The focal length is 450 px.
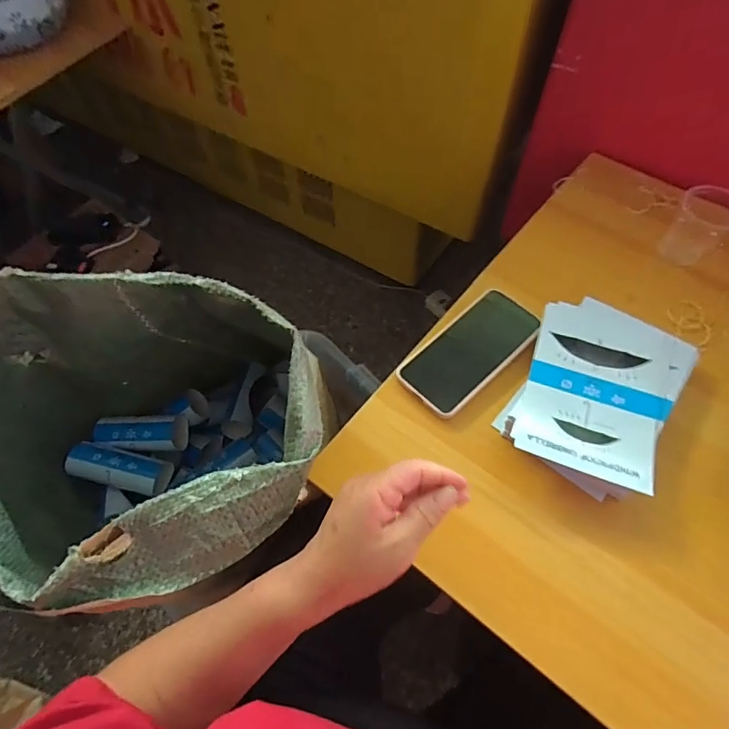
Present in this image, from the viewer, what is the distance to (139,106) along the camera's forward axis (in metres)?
1.47

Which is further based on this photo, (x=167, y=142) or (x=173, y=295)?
(x=167, y=142)

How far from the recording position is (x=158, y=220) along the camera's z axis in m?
1.53

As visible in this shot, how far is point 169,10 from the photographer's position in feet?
3.13

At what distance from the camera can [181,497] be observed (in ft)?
1.03

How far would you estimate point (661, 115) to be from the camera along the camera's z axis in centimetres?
60.1

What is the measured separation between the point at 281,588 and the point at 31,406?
447 millimetres

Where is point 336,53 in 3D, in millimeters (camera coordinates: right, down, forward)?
(-54, -558, 871)

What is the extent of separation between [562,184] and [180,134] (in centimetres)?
130.0

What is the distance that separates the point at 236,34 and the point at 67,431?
31.06 inches

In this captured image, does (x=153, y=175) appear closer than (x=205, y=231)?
No

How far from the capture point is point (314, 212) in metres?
1.26

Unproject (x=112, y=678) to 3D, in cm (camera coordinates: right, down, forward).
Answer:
(-16.0, 19.9, 25.9)

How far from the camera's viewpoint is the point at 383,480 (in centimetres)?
26.6

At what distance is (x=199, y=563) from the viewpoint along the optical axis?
0.31 meters

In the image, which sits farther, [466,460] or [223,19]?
[223,19]

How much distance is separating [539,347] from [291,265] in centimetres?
103.0

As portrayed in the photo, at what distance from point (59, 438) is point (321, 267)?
919mm

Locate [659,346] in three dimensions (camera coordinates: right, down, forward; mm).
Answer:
(303, -16, 469)

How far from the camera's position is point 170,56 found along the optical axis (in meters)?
1.05

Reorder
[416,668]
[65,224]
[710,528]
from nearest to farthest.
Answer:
[710,528], [416,668], [65,224]

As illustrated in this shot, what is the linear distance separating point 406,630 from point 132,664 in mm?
652

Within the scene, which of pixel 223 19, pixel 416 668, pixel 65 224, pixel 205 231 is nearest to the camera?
pixel 416 668
